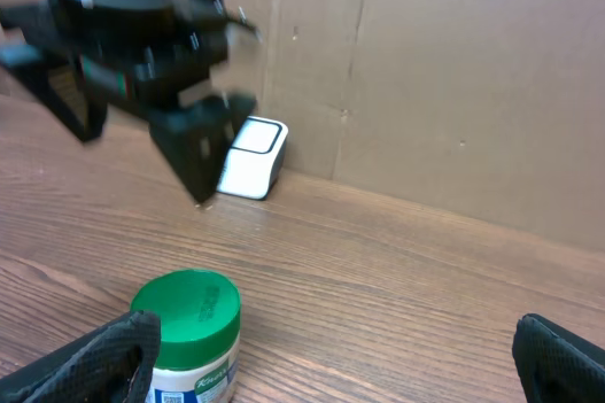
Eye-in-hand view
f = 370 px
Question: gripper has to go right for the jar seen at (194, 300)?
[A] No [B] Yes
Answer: A

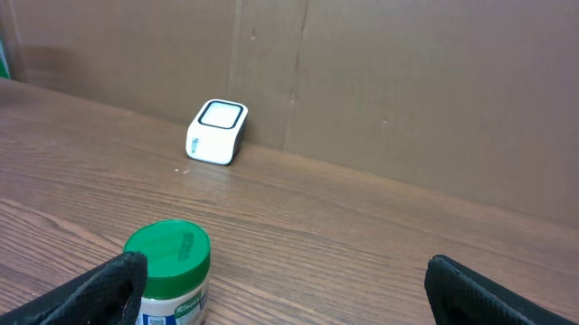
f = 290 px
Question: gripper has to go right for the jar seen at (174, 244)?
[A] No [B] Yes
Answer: A

